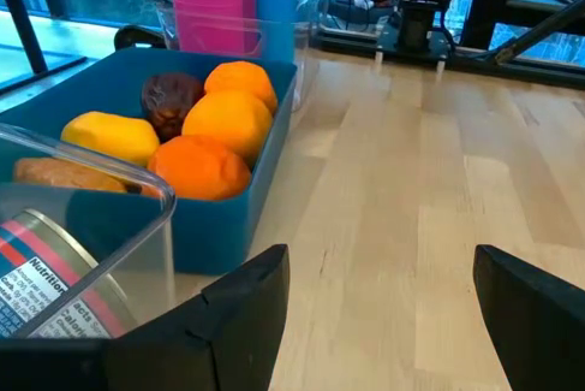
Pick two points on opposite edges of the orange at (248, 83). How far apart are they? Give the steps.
Actual span: about 7.0 cm
Edges: (212, 72), (275, 92)
Span in pixels = sqrt((275 - 212)^2 + (92 - 72)^2) = 66 px
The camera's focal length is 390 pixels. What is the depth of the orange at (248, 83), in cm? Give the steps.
Distance = focal length * actual span / span in pixels = 390 * 7.0 / 66 = 41.4 cm
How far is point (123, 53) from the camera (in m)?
0.45
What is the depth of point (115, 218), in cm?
23.6
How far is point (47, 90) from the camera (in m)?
0.34
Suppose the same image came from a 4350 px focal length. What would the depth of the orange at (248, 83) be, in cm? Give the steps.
Distance = focal length * actual span / span in pixels = 4350 * 7.0 / 66 = 461.4 cm
